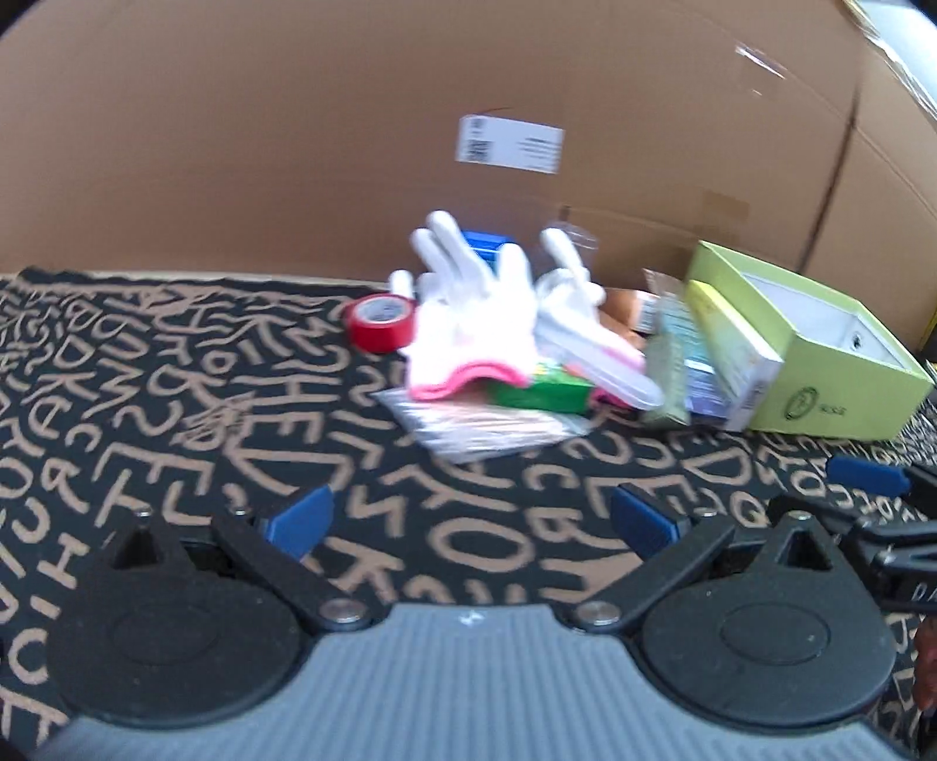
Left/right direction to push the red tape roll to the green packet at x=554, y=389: right.
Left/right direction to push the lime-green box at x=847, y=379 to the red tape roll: left.
